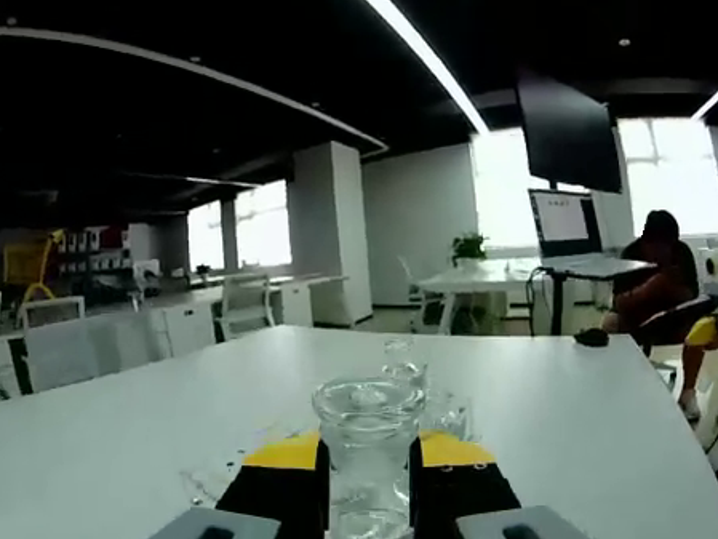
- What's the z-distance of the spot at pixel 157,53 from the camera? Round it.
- Seen from the camera, the spot at pixel 157,53 lies at a depth of 192 centimetres.
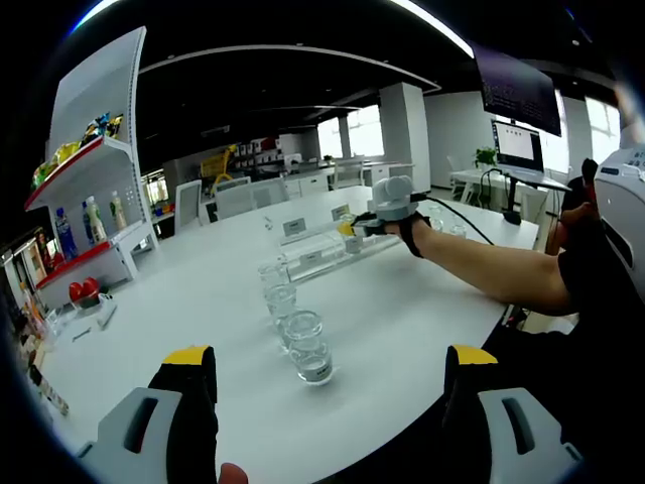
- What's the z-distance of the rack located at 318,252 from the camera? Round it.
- Seen from the camera, the rack located at 318,252 lies at a depth of 45 centimetres.
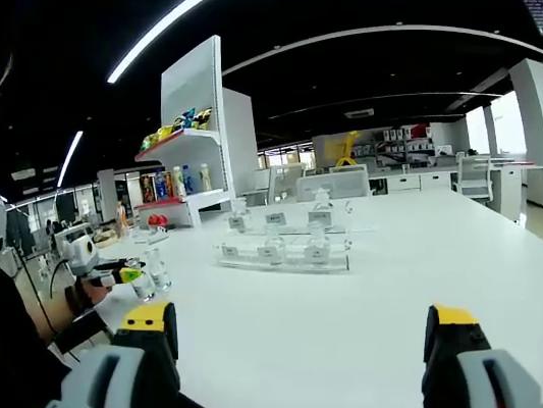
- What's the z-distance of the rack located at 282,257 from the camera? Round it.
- Seen from the camera, the rack located at 282,257 lies at a depth of 46 centimetres.
